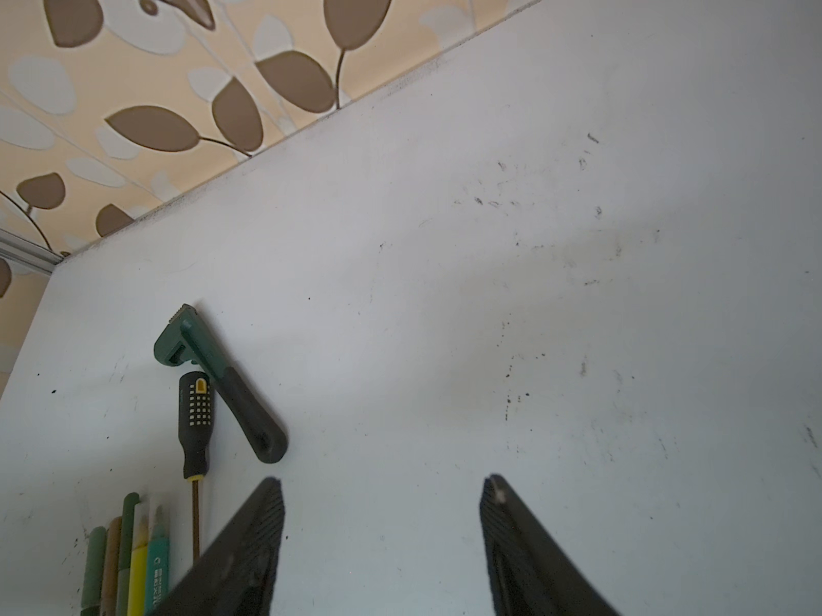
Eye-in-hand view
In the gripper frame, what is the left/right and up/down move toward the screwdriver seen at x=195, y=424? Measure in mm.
Left 168 millimetres, then down 152 millimetres
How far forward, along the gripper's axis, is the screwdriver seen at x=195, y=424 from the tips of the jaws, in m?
About 0.175 metres
